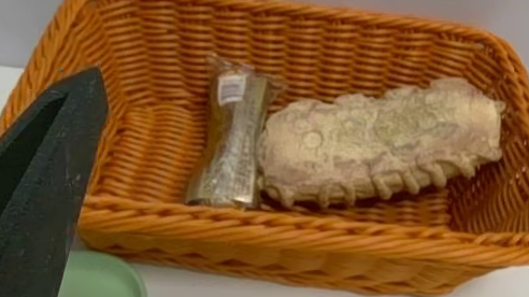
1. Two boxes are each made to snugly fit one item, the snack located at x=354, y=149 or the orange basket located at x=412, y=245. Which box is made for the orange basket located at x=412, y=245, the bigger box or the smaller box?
the bigger box
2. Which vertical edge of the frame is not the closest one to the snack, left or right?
left
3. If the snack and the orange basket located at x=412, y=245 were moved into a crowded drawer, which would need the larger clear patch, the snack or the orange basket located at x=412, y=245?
the orange basket
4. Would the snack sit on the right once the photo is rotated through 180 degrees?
no
